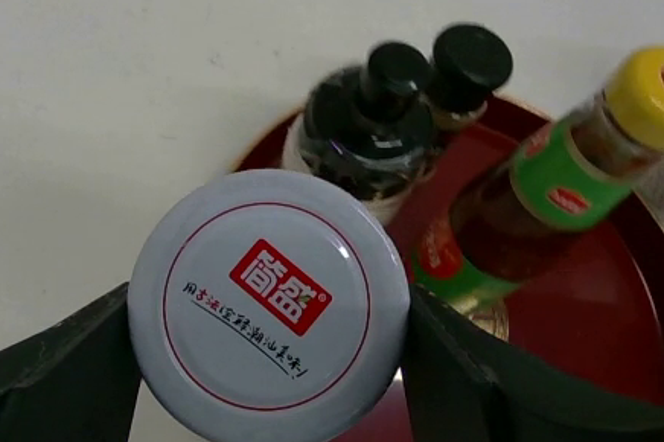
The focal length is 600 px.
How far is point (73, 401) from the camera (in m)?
0.10
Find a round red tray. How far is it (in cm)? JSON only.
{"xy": [614, 317], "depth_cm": 36.3}
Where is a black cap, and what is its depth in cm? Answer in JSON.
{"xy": [472, 58], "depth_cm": 28.2}
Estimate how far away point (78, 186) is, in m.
0.34
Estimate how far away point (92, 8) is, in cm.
38.8
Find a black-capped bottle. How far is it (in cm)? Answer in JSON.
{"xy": [360, 137], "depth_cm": 24.2}
